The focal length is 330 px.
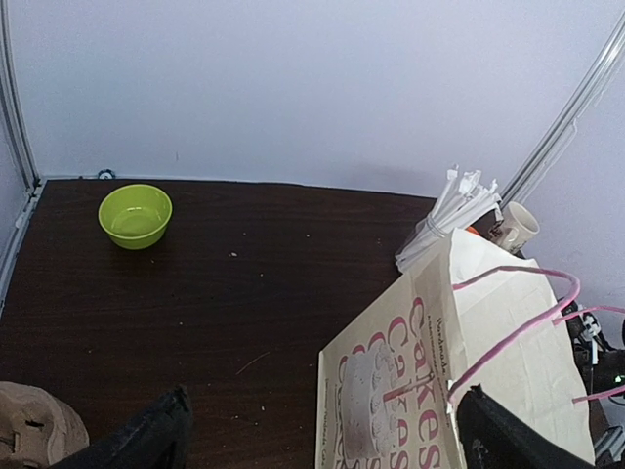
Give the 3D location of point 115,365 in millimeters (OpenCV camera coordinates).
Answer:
(-253, 149, 330)

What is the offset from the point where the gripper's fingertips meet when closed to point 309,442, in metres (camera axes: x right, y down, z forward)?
(-0.017, 0.188, 0.256)

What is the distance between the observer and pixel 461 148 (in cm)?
70.7

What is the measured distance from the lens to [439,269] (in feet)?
0.717

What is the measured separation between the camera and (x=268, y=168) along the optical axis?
0.632 metres

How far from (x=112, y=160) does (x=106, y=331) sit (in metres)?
0.333

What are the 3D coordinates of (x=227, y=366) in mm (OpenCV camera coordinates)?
(-120, 154, 383)

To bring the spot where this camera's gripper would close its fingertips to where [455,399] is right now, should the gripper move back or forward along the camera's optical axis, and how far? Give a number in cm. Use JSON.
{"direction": "forward", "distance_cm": 7.3}

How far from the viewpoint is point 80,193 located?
0.469 m

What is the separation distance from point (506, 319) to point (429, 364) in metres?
0.108

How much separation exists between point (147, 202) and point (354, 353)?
0.388 m

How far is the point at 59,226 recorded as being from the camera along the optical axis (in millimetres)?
416

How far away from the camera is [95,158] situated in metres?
0.497

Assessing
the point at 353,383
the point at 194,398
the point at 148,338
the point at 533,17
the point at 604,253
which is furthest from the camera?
the point at 604,253

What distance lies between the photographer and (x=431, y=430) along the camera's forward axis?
0.586ft

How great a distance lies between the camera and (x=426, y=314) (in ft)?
0.735

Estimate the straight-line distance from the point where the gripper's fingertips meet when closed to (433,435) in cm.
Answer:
12.6

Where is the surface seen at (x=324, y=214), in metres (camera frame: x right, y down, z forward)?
(0.005, -0.057, 0.625)

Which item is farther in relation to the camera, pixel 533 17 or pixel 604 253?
pixel 604 253

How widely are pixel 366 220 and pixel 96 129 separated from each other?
0.545m

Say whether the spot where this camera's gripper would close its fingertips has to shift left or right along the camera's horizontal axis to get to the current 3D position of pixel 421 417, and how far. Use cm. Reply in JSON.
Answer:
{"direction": "right", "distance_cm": 6.6}

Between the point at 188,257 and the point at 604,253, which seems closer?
the point at 188,257

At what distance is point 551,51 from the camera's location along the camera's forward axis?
525 millimetres

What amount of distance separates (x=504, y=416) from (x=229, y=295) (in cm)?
42.3

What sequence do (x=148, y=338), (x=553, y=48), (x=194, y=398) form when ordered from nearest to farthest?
(x=194, y=398) < (x=148, y=338) < (x=553, y=48)

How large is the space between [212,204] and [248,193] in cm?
7.5
